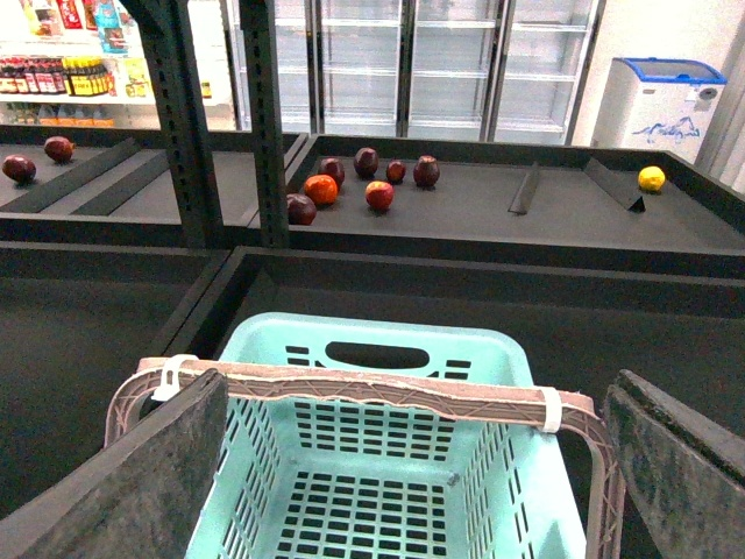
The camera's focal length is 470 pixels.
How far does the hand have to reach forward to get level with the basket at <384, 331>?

0.309 m ahead.

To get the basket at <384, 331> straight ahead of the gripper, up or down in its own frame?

Go down.

